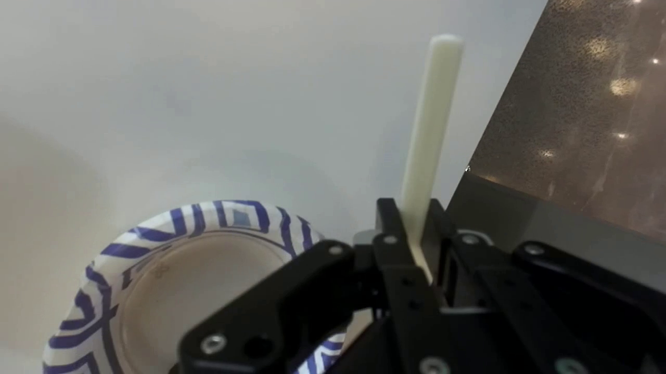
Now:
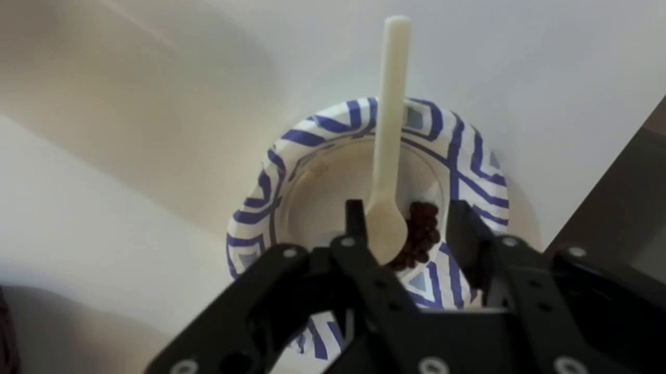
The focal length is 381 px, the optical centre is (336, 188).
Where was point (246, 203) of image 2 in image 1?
[63, 327]
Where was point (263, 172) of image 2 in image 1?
[80, 292]
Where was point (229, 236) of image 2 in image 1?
[45, 365]
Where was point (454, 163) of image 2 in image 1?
[292, 249]
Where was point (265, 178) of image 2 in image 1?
[84, 297]
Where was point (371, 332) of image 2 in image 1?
on the gripper
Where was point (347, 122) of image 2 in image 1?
[171, 230]
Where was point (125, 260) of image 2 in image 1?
out of view
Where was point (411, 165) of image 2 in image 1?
[257, 253]
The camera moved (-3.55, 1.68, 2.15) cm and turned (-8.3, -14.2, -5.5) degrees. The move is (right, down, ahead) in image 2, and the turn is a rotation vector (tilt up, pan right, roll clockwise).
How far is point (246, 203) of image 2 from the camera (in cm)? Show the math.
Same point in image 1: (63, 327)
Lens distortion: small
With the camera's turn undone = (63, 327) rotated by (8.3, 14.2, 5.5) degrees = (185, 236)
Disparity in x = 185 - 246 = -61 px
Pixels from centre = 185 - 336 = -151 px
Depth = (focal length · move right - pixels from centre · move ahead) / disparity = (381 · (-3.55) - (-151) · 2.15) / (-61) = (-1352.55 - (-324.65)) / (-61) = -1027.9 / (-61) = 16.9 cm
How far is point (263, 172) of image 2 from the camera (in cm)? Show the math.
Same point in image 1: (80, 292)
Lens distortion: small
With the camera's turn undone = (80, 292) rotated by (8.3, 14.2, 5.5) degrees = (199, 209)
Disparity in x = 199 - 263 = -64 px
Pixels from centre = 199 - 336 = -137 px
Depth = (focal length · move right - pixels from centre · move ahead) / disparity = (381 · (-3.55) - (-137) · 2.15) / (-64) = (-1352.55 - (-294.55)) / (-64) = -1058 / (-64) = 16.5 cm
